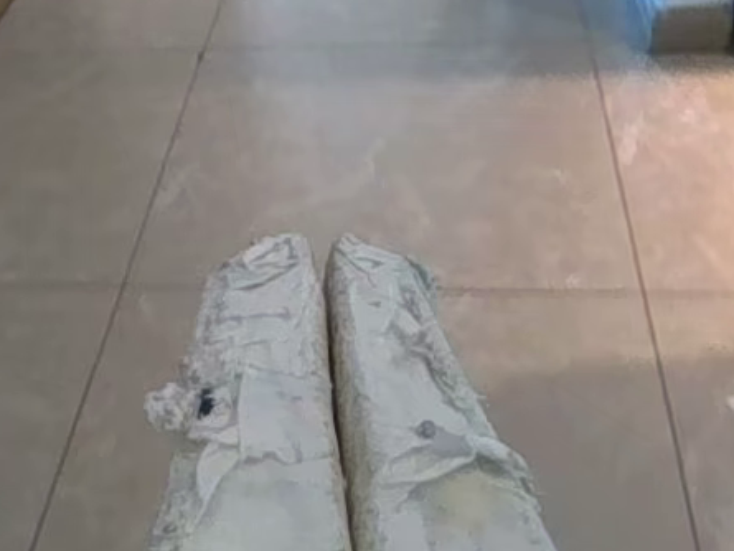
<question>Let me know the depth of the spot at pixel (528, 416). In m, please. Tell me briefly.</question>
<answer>Depth: 1.10 m.</answer>
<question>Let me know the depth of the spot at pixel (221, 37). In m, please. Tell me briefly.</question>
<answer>Depth: 1.79 m.</answer>
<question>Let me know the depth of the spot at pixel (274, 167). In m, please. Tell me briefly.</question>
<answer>Depth: 1.48 m.</answer>
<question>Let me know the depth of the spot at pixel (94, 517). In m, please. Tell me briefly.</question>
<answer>Depth: 1.00 m.</answer>
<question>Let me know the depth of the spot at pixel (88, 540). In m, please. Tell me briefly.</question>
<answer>Depth: 0.98 m.</answer>
